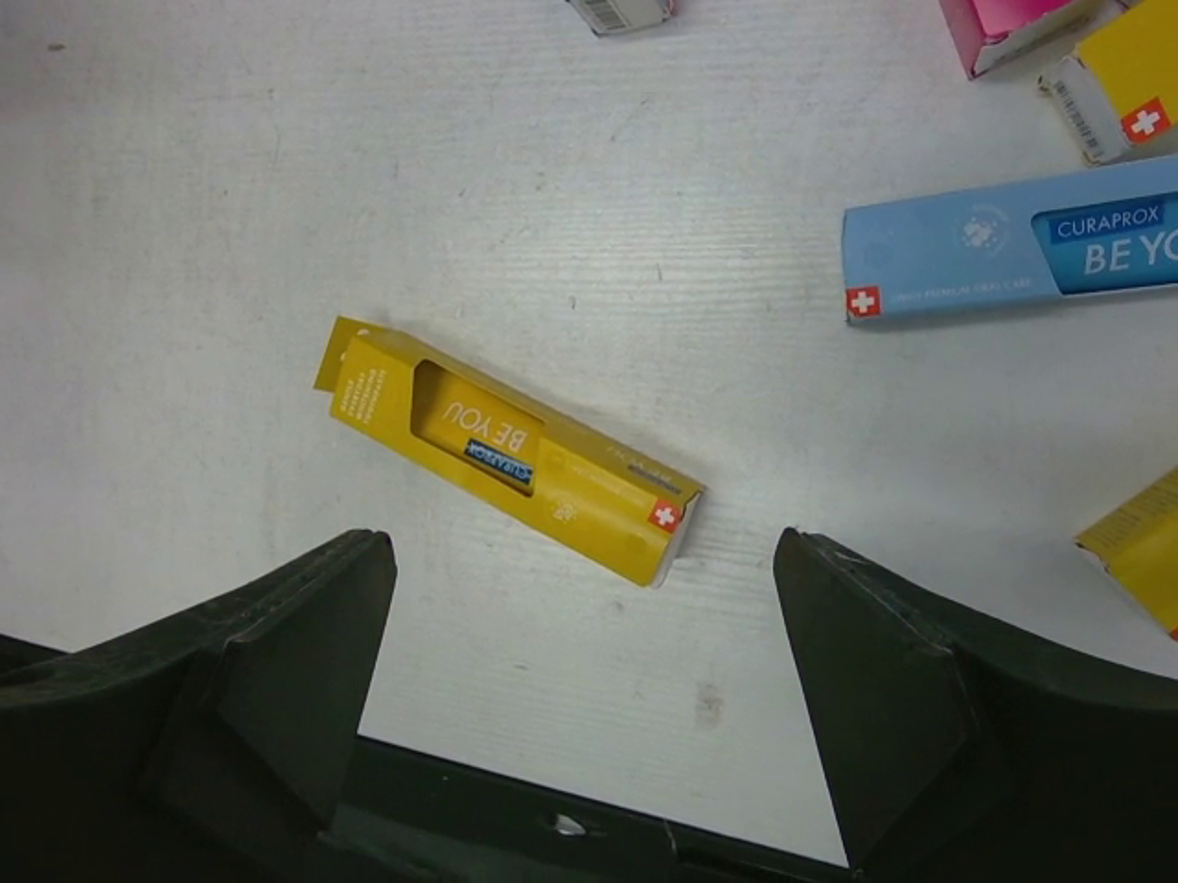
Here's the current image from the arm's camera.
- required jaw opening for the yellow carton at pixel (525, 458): 4.5 cm.
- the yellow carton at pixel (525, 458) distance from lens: 29.2 cm.
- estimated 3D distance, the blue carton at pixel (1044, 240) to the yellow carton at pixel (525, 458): 19.4 cm.
